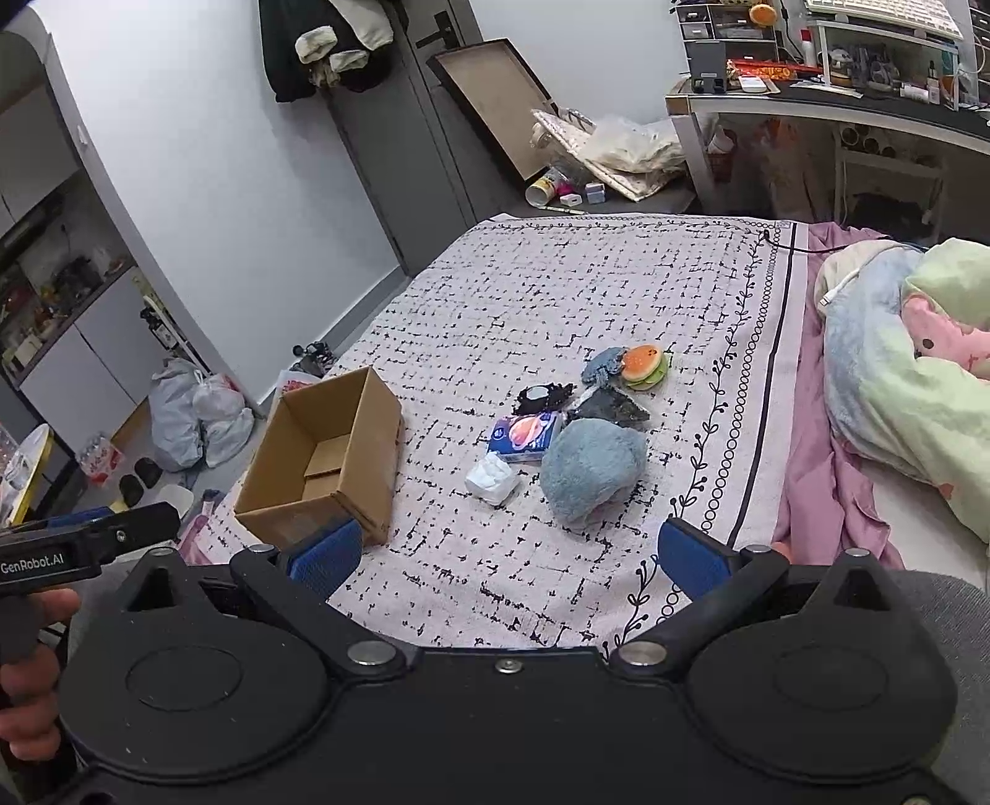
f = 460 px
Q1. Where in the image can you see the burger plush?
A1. <645, 367>

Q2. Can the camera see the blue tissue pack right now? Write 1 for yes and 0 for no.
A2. 1

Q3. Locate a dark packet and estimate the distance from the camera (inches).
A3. <610, 406>, 18.5 inches

